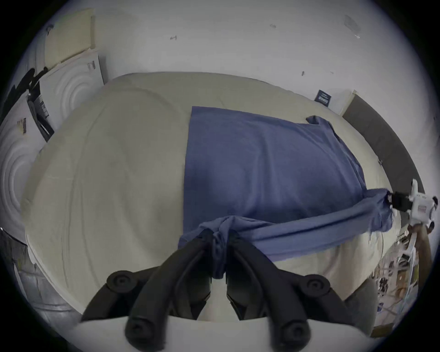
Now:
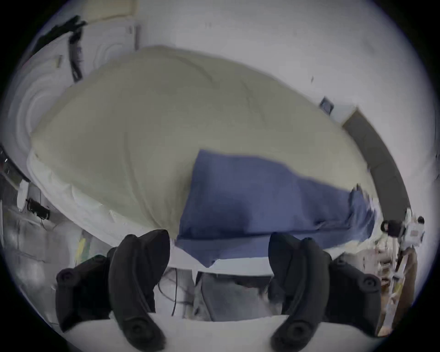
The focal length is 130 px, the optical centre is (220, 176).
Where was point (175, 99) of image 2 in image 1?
[121, 188]
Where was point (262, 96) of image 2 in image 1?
[249, 121]
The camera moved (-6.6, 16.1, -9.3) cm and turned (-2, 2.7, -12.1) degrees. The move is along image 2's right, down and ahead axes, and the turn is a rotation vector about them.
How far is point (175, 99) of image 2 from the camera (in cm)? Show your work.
Same point in image 1: (121, 188)
Lens distortion: too large to triangulate
Estimated depth: about 26.1 cm
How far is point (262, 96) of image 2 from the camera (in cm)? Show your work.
Same point in image 1: (249, 121)
Lens distortion: too large to triangulate
Estimated depth: about 40.9 cm
